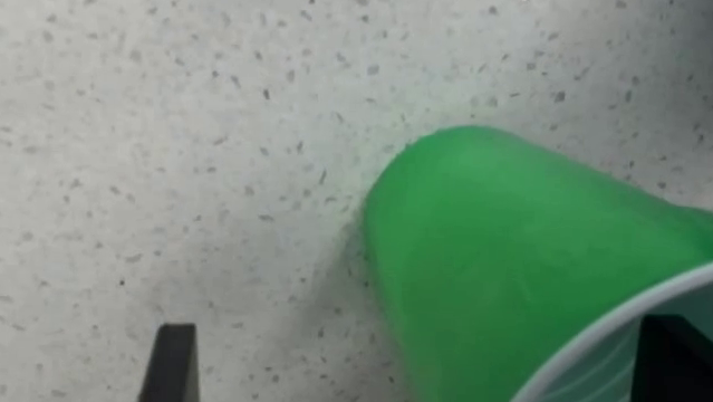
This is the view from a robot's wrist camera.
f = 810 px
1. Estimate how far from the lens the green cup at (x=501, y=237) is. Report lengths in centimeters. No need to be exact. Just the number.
17
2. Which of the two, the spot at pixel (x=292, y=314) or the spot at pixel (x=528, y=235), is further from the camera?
spot at pixel (x=292, y=314)
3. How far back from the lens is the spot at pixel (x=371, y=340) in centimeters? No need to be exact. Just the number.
26
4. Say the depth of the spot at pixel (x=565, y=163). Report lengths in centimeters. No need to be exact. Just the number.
20
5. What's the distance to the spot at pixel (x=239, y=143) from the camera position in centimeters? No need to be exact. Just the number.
22
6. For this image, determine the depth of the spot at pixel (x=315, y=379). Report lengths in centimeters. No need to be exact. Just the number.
26
